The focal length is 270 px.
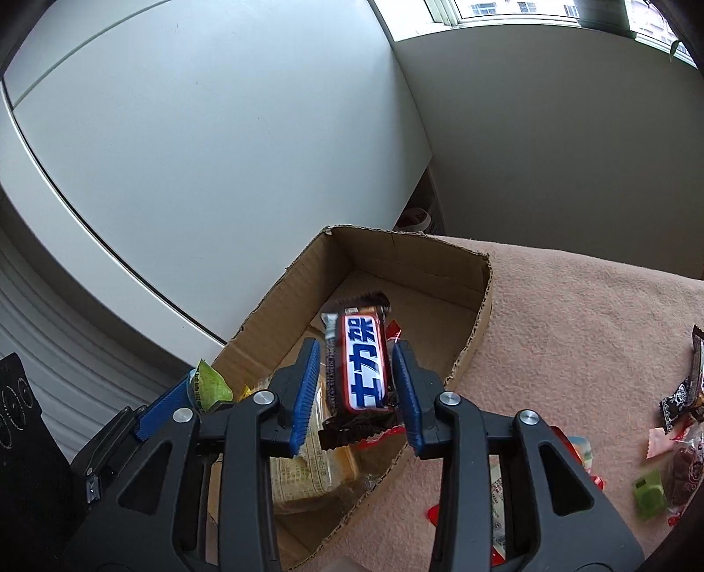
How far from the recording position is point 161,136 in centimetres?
17.4

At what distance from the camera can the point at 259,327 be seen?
227 mm

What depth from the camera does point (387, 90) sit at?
1.417ft

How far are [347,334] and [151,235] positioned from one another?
0.659 ft

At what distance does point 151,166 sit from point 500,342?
0.322 metres

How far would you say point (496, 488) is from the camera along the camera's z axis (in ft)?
0.367

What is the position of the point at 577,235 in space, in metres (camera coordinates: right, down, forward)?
(0.594, -0.112, 0.531)

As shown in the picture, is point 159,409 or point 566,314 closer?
point 159,409

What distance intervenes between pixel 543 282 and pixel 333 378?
0.190 meters

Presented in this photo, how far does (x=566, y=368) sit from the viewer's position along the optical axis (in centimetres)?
13.9

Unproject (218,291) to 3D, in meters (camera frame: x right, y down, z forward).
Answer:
(-0.137, 0.014, 0.253)

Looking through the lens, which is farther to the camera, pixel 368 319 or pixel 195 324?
pixel 195 324

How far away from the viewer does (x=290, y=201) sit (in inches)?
12.29

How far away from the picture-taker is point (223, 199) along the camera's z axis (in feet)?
0.796

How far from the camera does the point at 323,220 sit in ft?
1.183

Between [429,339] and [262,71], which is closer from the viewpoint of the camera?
[429,339]

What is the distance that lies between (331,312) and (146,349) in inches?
13.08

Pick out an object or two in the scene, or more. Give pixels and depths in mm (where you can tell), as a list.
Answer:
- green candy (649, 491)
- pink tablecloth (594, 317)
- green pack (211, 385): 118 mm
